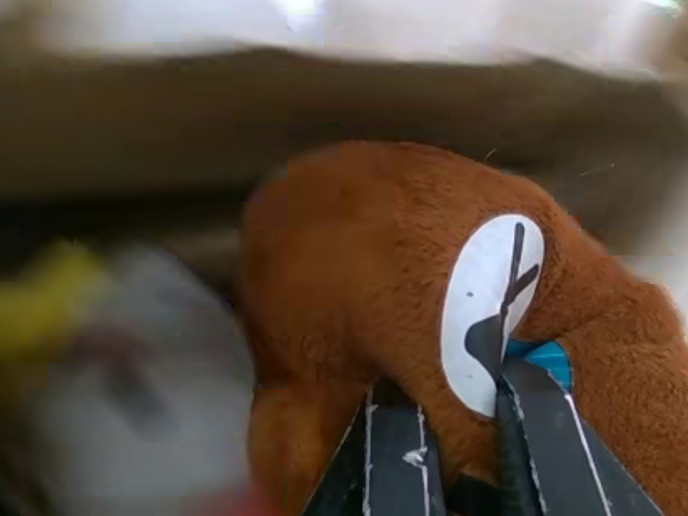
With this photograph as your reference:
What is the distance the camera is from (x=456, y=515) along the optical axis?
7.3 cm

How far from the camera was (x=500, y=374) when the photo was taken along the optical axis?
0.087 metres

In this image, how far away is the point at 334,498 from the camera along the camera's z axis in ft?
0.220

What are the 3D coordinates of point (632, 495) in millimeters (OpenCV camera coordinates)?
(29, 24, 63)

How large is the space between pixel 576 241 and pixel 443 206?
26 millimetres

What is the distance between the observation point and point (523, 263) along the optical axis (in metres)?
0.098

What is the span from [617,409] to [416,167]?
0.159 feet

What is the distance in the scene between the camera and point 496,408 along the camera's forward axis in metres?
0.081

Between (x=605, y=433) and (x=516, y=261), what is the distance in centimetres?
2.9

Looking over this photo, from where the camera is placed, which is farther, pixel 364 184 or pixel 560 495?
pixel 364 184

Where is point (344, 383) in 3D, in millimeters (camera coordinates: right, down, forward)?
(0, 18, 92)

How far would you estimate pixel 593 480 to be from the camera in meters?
0.065

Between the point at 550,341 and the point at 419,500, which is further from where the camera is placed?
the point at 550,341

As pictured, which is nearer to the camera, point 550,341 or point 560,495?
point 560,495

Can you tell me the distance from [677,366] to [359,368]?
51mm

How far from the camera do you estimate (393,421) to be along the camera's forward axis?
7.7 centimetres

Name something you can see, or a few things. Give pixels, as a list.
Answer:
- white plush toy (112,359)

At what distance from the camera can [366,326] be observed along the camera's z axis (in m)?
0.088
